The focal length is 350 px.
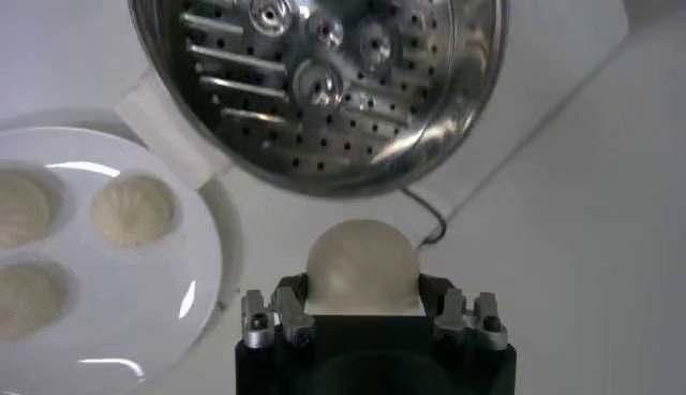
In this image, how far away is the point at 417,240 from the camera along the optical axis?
0.569m

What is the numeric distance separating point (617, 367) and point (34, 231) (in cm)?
109.6

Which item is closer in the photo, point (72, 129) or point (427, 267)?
point (72, 129)

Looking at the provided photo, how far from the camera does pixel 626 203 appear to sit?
70.7 cm

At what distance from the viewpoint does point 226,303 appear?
48.3 cm

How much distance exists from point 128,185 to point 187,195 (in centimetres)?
6.6

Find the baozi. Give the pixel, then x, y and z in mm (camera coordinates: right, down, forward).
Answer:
[361,265], at (9, 40, 212)

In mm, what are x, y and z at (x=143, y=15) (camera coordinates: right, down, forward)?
(-137, -123, 233)

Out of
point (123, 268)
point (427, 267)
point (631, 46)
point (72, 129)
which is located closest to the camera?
point (72, 129)

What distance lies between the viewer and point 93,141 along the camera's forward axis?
38.9 cm

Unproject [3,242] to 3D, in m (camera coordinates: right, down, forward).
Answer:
(-0.384, 0.048, 0.390)

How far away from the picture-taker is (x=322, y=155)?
0.347 metres

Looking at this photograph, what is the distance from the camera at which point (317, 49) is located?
33.1cm

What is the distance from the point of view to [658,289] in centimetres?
79.4

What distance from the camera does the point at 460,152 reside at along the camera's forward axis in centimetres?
57.1

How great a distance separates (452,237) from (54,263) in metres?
0.548

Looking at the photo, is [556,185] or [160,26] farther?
[556,185]

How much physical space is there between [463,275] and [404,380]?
51.1 centimetres
